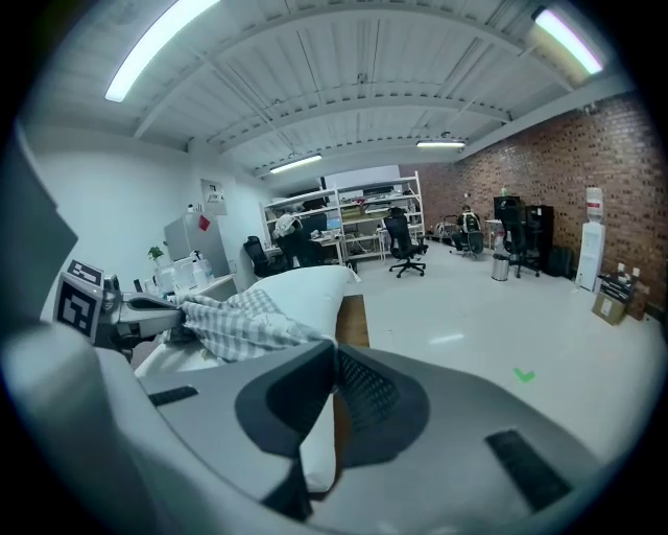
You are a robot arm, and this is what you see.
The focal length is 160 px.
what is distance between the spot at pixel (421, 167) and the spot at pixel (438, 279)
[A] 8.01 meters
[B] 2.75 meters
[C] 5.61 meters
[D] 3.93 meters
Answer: C
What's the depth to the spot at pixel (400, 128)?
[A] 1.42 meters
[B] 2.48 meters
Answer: B
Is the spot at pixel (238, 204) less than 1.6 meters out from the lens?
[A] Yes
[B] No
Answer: B
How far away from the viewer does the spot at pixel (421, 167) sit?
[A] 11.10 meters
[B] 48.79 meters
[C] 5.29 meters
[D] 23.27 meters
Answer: C
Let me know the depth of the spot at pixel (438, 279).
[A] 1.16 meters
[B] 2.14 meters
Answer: B
